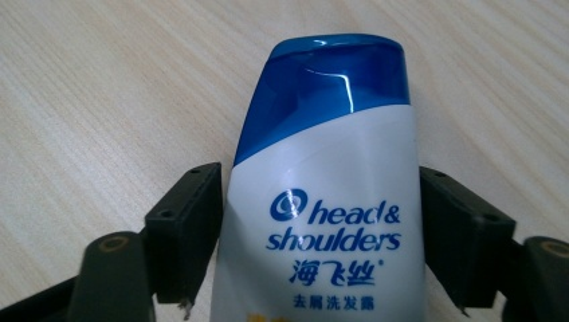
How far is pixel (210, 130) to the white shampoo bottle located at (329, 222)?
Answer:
61 mm.
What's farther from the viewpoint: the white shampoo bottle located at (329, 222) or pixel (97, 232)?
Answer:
Pixel (97, 232).
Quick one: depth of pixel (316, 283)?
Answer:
71 mm.
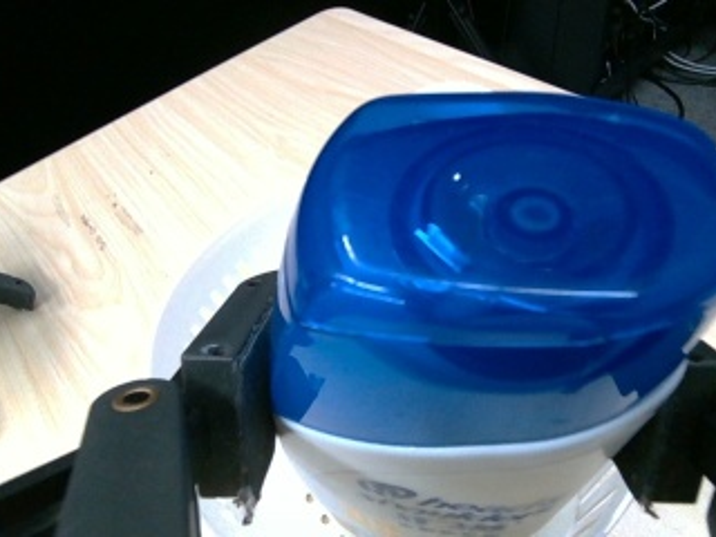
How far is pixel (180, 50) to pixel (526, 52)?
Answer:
958 mm.
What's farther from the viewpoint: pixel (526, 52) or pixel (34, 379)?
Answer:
Pixel (526, 52).
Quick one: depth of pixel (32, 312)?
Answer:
329 mm.
